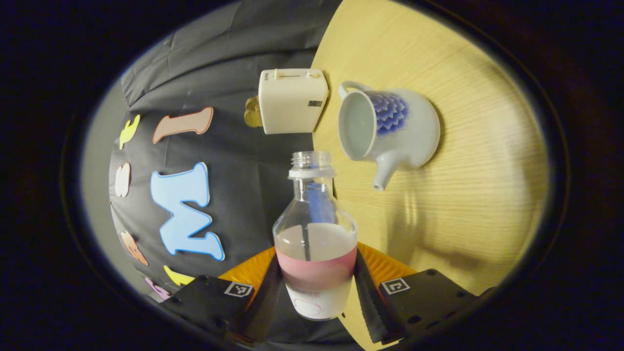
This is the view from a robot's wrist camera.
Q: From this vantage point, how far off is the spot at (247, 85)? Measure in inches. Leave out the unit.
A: 21.3
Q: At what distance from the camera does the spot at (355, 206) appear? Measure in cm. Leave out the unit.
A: 28.4
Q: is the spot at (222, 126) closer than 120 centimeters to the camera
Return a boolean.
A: true
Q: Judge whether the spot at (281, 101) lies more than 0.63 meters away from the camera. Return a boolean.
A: false
